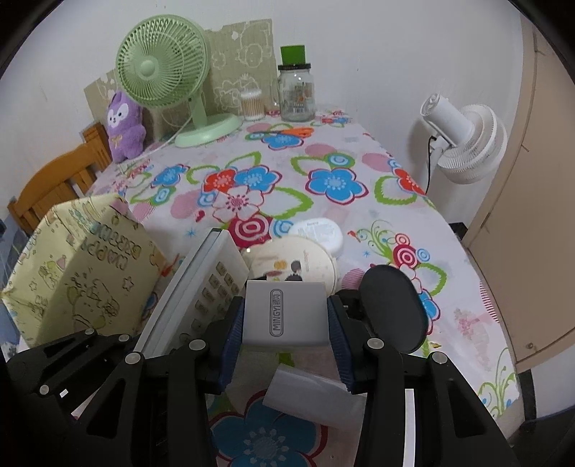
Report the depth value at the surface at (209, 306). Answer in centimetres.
11.5 centimetres.

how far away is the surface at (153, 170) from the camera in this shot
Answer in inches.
14.8 inches.

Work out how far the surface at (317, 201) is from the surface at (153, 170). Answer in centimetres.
34.5 centimetres.

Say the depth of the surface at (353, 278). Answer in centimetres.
18.8 centimetres.

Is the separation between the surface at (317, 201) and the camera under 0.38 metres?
Yes.

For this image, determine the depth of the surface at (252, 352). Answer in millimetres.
154 millimetres.

